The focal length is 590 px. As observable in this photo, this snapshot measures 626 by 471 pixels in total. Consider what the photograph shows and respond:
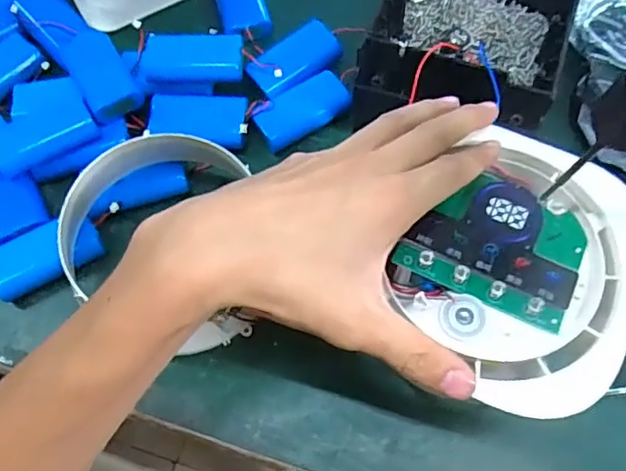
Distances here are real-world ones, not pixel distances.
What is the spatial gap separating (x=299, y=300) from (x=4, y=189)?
0.262m

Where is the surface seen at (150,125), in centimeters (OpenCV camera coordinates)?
(-11.1, -7.5, 40.4)

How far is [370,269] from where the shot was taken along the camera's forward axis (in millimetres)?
244

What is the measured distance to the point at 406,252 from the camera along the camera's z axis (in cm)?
28.1

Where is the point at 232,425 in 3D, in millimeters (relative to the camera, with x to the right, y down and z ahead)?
(-46, 109, 336)

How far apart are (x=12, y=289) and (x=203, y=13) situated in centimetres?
26.0

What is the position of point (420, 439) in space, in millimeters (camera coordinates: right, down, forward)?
(60, 114, 327)

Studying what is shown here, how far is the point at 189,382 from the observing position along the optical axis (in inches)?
13.70

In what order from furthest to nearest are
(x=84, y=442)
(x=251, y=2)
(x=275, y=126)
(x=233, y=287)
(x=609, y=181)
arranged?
(x=251, y=2)
(x=275, y=126)
(x=609, y=181)
(x=84, y=442)
(x=233, y=287)

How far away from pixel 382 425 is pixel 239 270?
0.156 m

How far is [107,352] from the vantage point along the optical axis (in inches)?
9.16

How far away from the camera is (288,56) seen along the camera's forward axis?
1.374ft

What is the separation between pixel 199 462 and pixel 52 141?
796 mm

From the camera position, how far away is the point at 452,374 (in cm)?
24.4

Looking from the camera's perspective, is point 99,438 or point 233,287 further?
point 99,438

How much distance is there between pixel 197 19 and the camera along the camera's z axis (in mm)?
472

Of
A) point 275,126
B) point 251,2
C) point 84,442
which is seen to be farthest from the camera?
point 251,2

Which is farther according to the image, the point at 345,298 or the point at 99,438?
the point at 99,438

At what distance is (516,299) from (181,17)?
35.1cm

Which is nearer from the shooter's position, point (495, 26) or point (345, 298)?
point (345, 298)

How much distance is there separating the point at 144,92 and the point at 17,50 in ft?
0.361

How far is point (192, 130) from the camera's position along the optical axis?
402 mm

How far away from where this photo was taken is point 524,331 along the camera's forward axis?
26.5 centimetres
